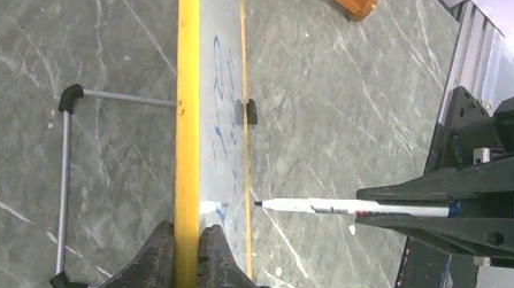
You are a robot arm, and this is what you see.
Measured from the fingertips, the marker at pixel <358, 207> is 19.6 cm away.
